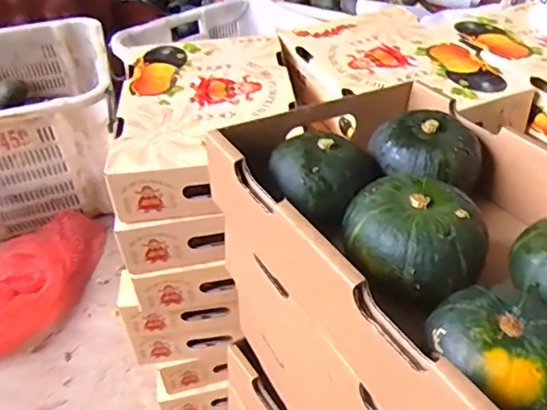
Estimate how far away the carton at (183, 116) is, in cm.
70.0
